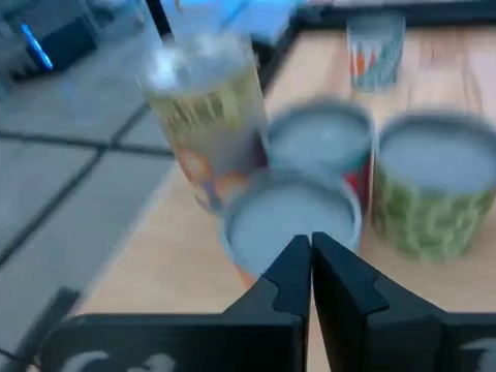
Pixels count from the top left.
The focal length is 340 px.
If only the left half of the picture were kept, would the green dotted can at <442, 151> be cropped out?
yes
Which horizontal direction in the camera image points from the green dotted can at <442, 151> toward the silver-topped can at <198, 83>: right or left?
left
